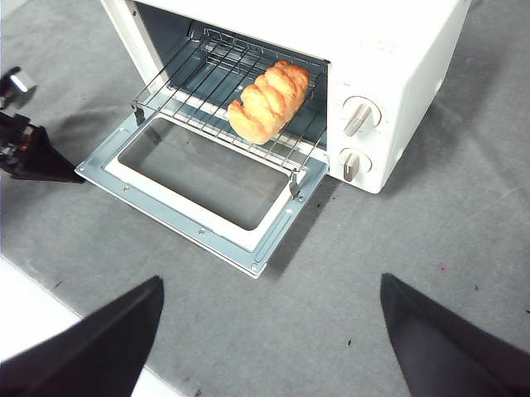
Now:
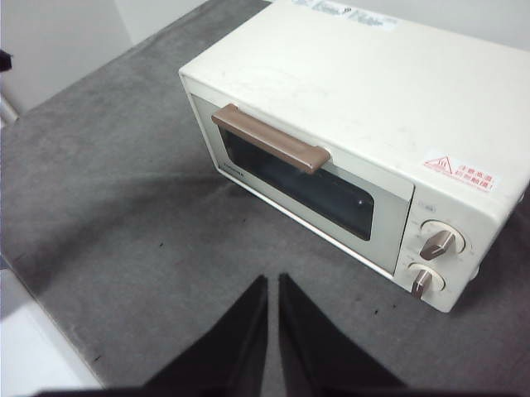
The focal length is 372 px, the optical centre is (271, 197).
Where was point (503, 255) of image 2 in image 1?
[428, 142]
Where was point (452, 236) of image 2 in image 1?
[368, 108]
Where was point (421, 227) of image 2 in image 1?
[343, 108]
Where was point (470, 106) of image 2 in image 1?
out of view
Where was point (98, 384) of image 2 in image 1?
[63, 307]
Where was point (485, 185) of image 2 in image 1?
[390, 52]
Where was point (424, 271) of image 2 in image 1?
[352, 154]
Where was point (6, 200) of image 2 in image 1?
out of view
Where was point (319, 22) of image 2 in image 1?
out of view
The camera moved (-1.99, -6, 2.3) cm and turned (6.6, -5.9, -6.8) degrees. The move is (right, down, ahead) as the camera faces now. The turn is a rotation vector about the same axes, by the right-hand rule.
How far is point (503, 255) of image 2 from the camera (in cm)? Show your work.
In image 1: (428, 142)
Lens distortion: small
With the camera's turn undone = (428, 142) rotated by (-6.6, 5.9, 6.8) degrees = (477, 206)
Parallax in y = 206 − 255 = -49 px
Pixels from centre = 206 − 197 = 9 px
Depth = (focal length × move down − pixels from centre × move ahead) / parallax = (372 × (-6) − 9 × 2.3) / (-49) = (-2232 − 20.7) / (-49) = -2252.7 / (-49) = 46.0 cm
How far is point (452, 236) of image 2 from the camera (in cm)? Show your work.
In image 1: (368, 108)
Lens distortion: small
With the camera's turn undone = (368, 108) rotated by (-6.6, 5.9, 6.8) degrees = (415, 164)
Parallax in y = 164 − 236 = -72 px
Pixels from centre = 164 − 197 = -33 px
Depth = (focal length × move down − pixels from centre × move ahead) / parallax = (372 × (-6) − (-33) × 2.3) / (-72) = (-2232 − (-75.9)) / (-72) = -2156.1 / (-72) = 29.9 cm
